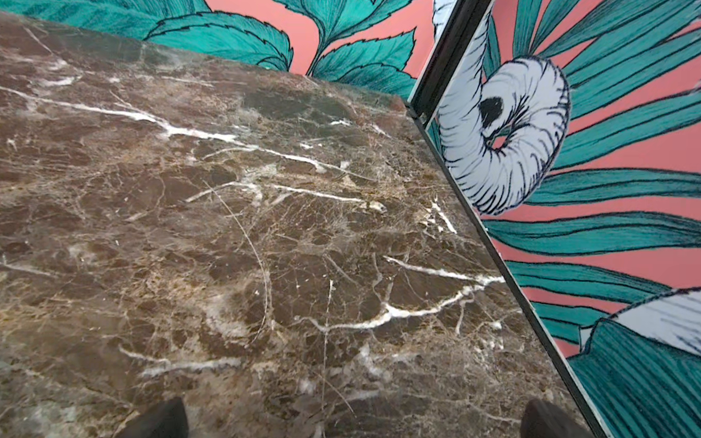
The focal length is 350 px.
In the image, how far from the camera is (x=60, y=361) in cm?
16.8

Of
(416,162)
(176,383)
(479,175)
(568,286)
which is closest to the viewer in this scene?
(176,383)

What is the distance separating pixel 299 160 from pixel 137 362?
0.662 feet

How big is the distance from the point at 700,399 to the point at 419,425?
0.21m

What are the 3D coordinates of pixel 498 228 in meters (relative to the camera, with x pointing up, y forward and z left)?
(-0.011, 0.420, -0.178)

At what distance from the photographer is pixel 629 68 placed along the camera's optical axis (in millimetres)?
298

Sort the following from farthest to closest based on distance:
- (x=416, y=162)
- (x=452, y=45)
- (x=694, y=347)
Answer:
(x=452, y=45), (x=416, y=162), (x=694, y=347)

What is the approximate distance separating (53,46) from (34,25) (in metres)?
0.04

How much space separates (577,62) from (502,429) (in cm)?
32.0

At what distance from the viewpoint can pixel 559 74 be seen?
14.08 inches

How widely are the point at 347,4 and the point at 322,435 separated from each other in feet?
1.46

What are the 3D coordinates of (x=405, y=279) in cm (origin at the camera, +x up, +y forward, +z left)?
(-4.5, 27.5, -4.3)

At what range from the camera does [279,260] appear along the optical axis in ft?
0.82

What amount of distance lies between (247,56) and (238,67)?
64mm

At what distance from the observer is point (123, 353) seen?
17.9 centimetres

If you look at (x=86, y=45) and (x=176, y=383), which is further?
(x=86, y=45)

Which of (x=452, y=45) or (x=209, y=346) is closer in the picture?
(x=209, y=346)

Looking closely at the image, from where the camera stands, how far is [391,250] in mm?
292

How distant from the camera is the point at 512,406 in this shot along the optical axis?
232 mm

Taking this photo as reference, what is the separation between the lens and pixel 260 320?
0.704 feet

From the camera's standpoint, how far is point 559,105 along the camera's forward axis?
0.36 metres

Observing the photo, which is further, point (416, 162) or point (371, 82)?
point (371, 82)

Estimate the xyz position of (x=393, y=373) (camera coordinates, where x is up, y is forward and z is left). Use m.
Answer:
(-0.091, 0.220, -0.027)
